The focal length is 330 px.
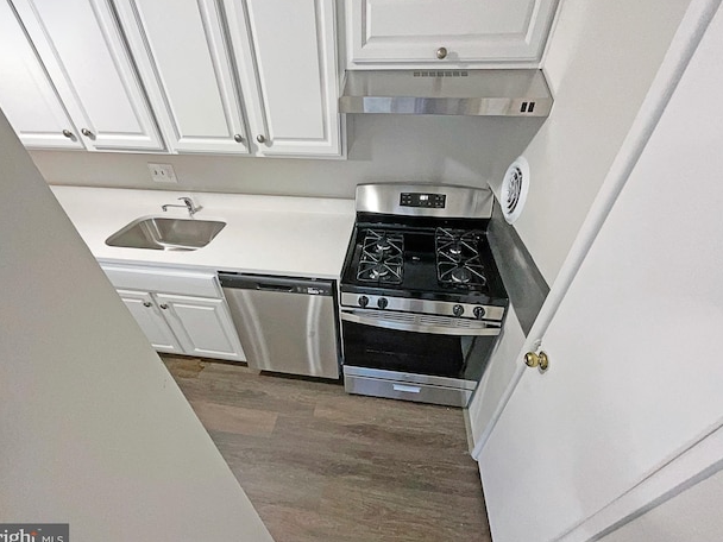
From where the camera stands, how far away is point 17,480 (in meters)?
0.30

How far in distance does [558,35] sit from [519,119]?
0.37 m

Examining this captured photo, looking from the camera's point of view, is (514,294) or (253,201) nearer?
(514,294)

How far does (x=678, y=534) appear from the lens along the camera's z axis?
504mm

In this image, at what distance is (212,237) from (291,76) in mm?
1039

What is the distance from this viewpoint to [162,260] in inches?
57.7

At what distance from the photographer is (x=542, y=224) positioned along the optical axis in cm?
109

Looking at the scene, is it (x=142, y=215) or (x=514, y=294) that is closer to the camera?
(x=514, y=294)

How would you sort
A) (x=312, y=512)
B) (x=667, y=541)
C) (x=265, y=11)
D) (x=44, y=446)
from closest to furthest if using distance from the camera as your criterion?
(x=44, y=446) → (x=667, y=541) → (x=265, y=11) → (x=312, y=512)

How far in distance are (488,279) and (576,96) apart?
71 centimetres

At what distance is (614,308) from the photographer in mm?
651

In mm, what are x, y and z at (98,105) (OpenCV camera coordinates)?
(-1175, -739, 1437)

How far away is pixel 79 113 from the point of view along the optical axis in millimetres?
1476

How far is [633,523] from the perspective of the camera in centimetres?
60

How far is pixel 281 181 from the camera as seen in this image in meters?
1.83

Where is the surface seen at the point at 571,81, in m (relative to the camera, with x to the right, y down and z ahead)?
(0.61, -0.55, 0.95)

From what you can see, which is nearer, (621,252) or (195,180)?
(621,252)

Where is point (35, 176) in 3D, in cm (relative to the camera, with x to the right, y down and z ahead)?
(-33, -10, 33)

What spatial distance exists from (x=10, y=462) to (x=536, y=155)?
143cm

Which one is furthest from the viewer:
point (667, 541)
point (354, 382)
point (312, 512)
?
point (354, 382)

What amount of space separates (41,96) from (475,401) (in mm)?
2490

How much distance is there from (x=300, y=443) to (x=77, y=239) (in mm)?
1569

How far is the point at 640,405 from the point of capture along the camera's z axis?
1.90 feet
